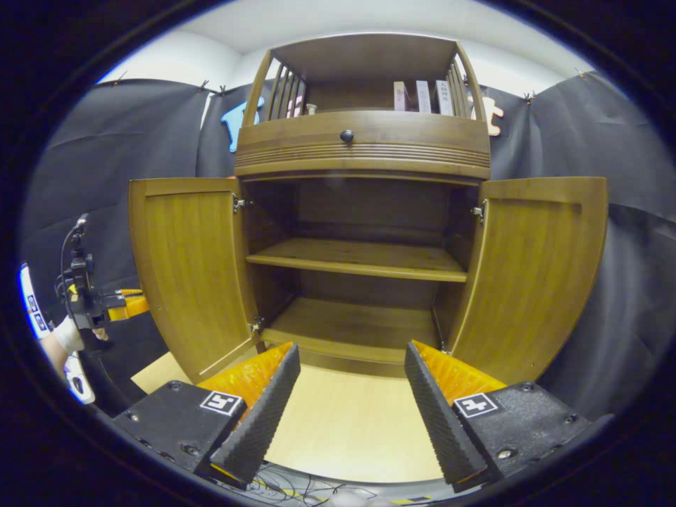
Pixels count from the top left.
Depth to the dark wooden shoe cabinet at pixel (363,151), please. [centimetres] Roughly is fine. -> 38 centimetres.
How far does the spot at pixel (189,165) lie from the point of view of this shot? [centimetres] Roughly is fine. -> 85 centimetres.
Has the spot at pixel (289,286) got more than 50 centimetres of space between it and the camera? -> Yep.
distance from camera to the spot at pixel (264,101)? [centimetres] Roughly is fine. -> 57 centimetres.
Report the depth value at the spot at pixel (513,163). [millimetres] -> 702 millimetres.
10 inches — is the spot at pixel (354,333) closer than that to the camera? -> Nope.
